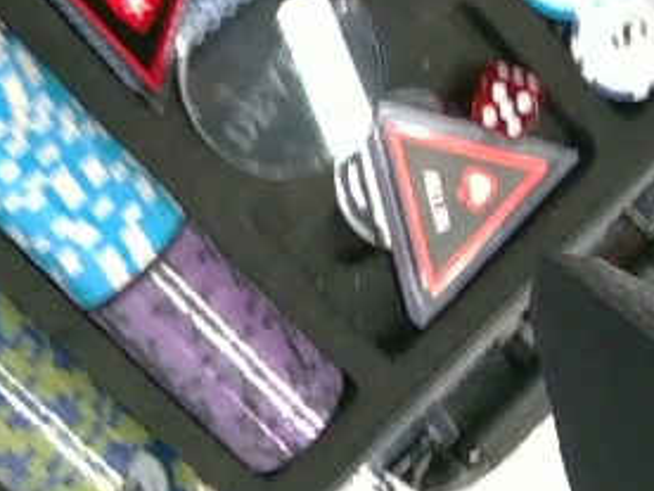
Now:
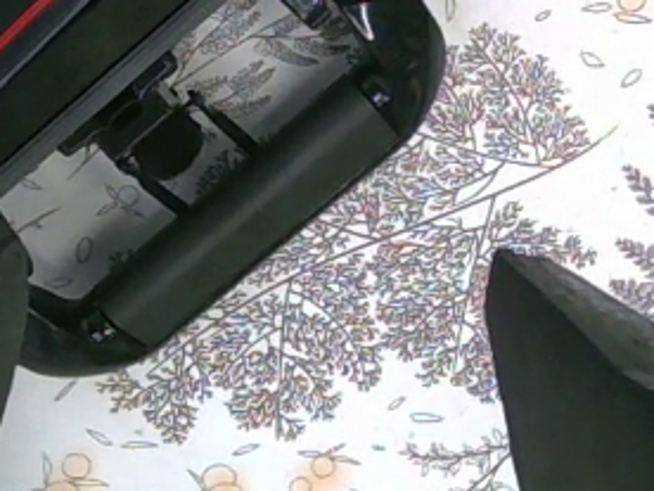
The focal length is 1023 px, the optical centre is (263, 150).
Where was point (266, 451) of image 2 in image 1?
hidden
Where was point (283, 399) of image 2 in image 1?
hidden
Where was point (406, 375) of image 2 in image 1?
hidden
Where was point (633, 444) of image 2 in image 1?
on the gripper
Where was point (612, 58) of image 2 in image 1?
hidden
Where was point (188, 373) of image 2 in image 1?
out of view
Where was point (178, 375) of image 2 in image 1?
out of view
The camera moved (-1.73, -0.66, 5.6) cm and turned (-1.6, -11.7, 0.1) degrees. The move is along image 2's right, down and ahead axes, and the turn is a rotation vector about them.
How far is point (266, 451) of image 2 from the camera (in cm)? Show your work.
Match in image 1: hidden, so can't triangulate
Depth by eye: about 29.6 cm
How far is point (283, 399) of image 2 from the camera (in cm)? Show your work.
Match in image 1: hidden, so can't triangulate
Depth by eye: about 29.4 cm
